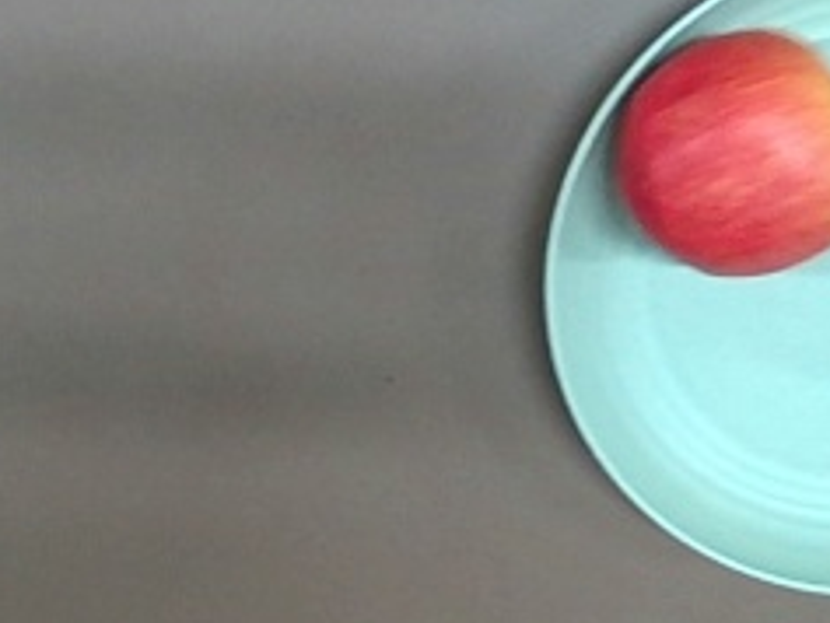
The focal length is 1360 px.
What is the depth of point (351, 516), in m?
0.524
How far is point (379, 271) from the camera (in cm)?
49.6
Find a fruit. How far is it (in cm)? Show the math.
Location: (747, 159)
Edge pixels: (708, 270), (786, 35)
Size in the image = sqrt((786 - 708)^2 + (270 - 35)^2) = 248 px
True size ≈ 7.7 cm
Depth = focal length * true size / size in the image = 1360 * 7.7 / 248 = 42.2 cm
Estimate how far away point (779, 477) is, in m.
0.490
